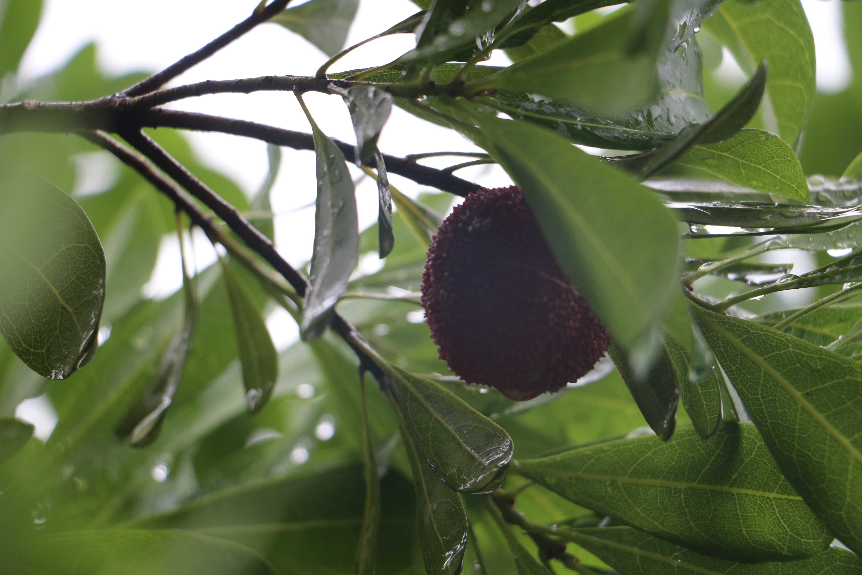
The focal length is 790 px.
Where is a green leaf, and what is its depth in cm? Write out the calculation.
Location: (691, 493)
Edges: (521, 462), (831, 537)
Span in the image = √((831 − 521)² + (537 − 462)²) = 319 px
Real span ≈ 4.2 cm
Distance from the camera = focal length × real span ÷ span in the image = 790 × 4.2 ÷ 319 = 10.4 cm
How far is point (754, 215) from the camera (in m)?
0.089
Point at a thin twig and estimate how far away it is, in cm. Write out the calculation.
Location: (303, 145)
Edges: (145, 111), (481, 186)
Span in the image = √((481 − 145)² + (186 − 111)²) = 344 px
Real span ≈ 4.5 cm
Distance from the camera = focal length × real span ÷ span in the image = 790 × 4.5 ÷ 344 = 10.3 cm
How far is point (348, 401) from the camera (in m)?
0.154
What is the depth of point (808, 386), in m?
0.093
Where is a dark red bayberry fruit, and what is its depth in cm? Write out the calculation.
Location: (505, 301)
Edges: (455, 208), (555, 390)
Span in the image = √((555 − 455)² + (390 − 208)²) = 208 px
Real span ≈ 2.4 cm
Distance from the camera = focal length × real span ÷ span in the image = 790 × 2.4 ÷ 208 = 9.1 cm
